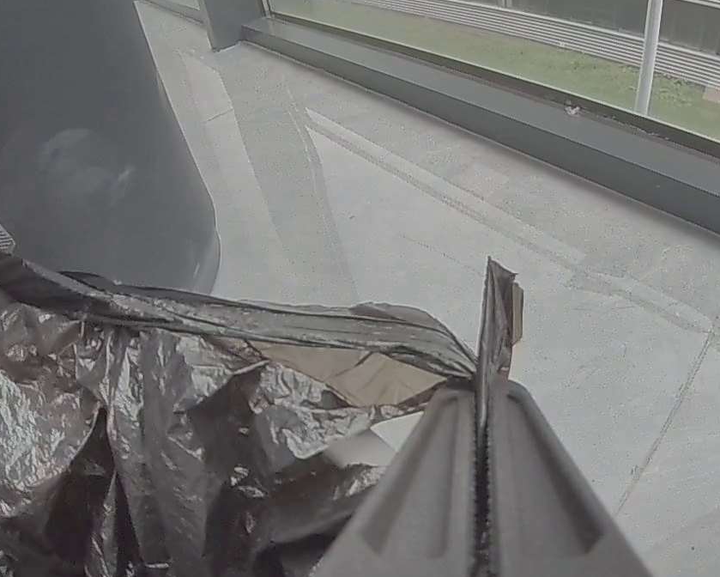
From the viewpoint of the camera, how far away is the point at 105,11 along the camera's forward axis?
0.845 ft

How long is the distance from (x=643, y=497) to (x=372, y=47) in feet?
2.22

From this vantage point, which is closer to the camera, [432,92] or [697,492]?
[697,492]

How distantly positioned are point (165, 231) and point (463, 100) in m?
0.35

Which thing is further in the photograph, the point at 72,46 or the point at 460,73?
the point at 460,73

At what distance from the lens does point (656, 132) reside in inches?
13.86

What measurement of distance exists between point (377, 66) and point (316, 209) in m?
0.27

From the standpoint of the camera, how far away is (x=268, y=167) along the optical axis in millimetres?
544

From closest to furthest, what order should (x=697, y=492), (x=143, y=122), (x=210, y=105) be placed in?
(x=697, y=492) → (x=143, y=122) → (x=210, y=105)

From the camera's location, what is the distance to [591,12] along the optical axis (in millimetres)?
356

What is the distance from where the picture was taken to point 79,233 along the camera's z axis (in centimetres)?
29.8

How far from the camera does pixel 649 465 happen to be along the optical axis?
0.23m

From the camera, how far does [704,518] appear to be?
20.4 cm

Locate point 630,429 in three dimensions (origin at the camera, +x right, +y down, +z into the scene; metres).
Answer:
(0.160, 0.098, 0.250)

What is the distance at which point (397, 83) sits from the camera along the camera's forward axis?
21.96 inches

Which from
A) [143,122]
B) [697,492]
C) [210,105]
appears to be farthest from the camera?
[210,105]

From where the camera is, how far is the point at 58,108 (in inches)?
10.03

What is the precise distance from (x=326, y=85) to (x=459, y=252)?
424mm

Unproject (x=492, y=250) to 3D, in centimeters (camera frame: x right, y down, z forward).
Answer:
(11.2, -3.0, 37.2)

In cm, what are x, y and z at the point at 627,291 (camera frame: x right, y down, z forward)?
(20.1, 1.2, 30.5)

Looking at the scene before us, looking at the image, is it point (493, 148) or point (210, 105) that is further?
point (210, 105)

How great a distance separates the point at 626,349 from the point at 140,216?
367mm

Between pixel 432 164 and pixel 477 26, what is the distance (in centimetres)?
20.8
